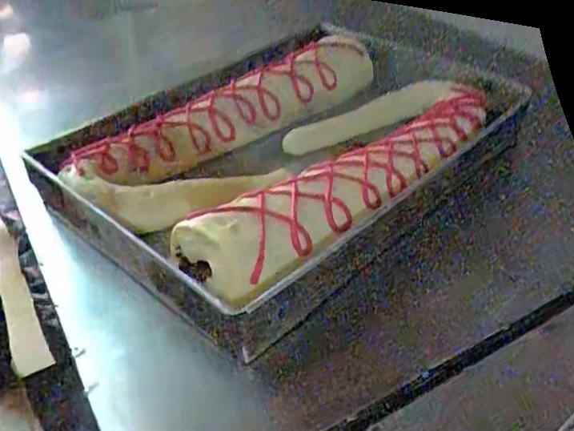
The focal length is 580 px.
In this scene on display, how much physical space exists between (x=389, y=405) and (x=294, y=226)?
181mm

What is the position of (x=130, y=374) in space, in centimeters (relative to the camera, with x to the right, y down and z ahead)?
(-13.2, 13.3, 48.3)

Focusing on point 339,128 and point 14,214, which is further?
point 14,214

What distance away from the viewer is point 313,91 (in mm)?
841

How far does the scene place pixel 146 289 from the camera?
53.6cm

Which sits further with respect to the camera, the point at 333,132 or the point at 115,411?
the point at 333,132

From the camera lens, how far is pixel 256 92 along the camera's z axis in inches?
30.68

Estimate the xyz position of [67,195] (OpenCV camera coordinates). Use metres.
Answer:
(-0.216, -0.020, 0.565)

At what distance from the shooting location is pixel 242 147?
0.776 meters

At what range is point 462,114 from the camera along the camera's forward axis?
2.294 ft

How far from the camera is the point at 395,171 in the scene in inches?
25.22

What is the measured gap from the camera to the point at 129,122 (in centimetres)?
68.2

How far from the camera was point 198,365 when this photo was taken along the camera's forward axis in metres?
0.475

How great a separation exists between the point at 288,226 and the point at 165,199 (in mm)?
137

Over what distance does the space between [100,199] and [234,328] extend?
0.245 meters

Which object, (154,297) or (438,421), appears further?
(154,297)

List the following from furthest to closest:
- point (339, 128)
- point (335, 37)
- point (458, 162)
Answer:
point (335, 37), point (339, 128), point (458, 162)

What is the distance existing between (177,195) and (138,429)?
22.7cm

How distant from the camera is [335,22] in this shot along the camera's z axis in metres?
0.807

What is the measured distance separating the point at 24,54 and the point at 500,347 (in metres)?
0.760

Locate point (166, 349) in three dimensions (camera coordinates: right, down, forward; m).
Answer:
(-0.103, 0.115, 0.493)

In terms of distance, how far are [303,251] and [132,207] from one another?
0.196m

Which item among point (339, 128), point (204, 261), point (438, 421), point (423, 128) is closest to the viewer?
point (438, 421)
